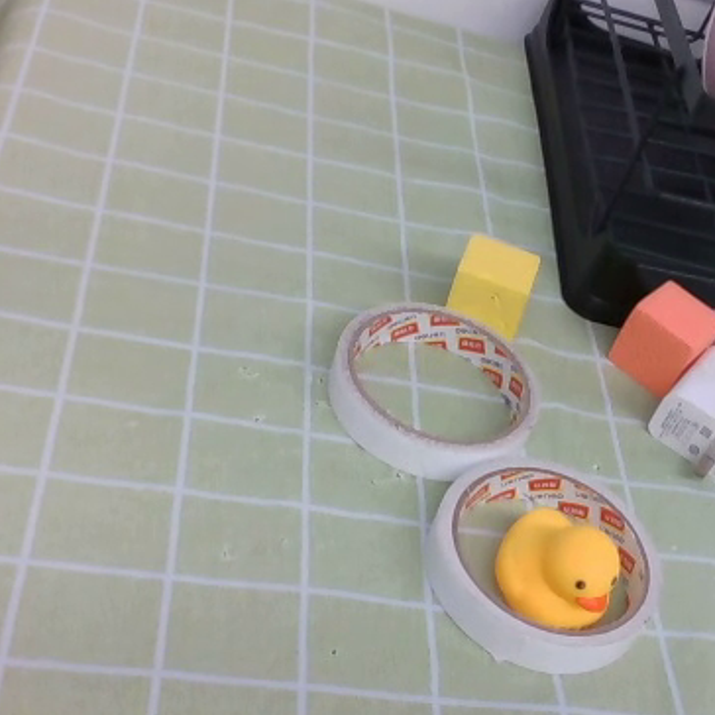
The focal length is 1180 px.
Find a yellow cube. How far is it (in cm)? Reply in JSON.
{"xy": [490, 291], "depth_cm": 54.4}
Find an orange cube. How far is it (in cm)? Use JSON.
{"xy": [668, 330], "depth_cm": 56.4}
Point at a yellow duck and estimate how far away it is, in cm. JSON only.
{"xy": [556, 566], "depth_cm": 44.5}
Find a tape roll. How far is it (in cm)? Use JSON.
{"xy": [478, 609], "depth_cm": 44.1}
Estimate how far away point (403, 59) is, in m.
0.731
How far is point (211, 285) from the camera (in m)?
0.536
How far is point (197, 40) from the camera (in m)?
0.674
